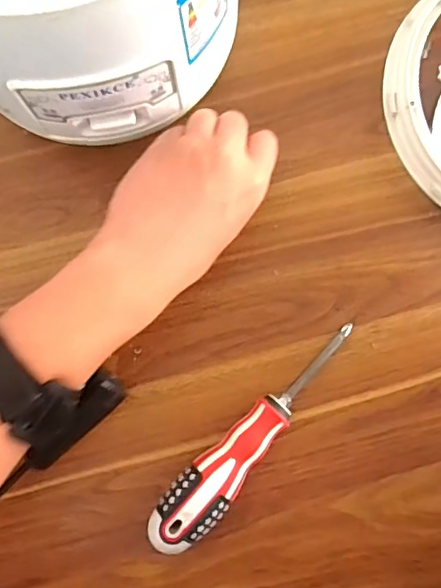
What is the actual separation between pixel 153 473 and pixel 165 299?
130 mm

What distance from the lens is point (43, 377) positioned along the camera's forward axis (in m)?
0.29

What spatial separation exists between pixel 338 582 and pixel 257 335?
0.17 metres

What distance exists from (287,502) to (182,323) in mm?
140

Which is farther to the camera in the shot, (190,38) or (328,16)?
(328,16)

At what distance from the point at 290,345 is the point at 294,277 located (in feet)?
0.16

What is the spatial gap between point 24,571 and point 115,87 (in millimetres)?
315

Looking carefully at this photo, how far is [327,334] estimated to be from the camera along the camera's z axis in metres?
0.39

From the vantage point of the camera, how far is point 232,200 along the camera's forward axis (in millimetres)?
328

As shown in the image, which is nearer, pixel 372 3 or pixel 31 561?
pixel 31 561

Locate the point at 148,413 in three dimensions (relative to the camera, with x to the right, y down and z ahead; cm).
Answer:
(-4.9, 8.2, 38.6)

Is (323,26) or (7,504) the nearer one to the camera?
(7,504)

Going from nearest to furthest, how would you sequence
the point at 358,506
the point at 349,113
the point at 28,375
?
the point at 28,375
the point at 358,506
the point at 349,113

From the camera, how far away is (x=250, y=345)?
391 millimetres

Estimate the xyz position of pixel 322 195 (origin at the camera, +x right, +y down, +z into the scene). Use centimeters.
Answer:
(7.6, -7.4, 40.7)

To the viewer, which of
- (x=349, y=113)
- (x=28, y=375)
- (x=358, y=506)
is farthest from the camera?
(x=349, y=113)

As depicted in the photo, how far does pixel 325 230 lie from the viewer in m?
0.40

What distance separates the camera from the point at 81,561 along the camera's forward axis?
0.37 m

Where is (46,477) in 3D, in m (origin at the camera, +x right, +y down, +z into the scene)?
(-0.119, 0.125, 0.385)

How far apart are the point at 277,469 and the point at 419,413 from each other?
0.10m

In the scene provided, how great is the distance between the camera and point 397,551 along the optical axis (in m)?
0.37

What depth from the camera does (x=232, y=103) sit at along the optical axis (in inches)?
16.50

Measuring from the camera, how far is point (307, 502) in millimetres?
376
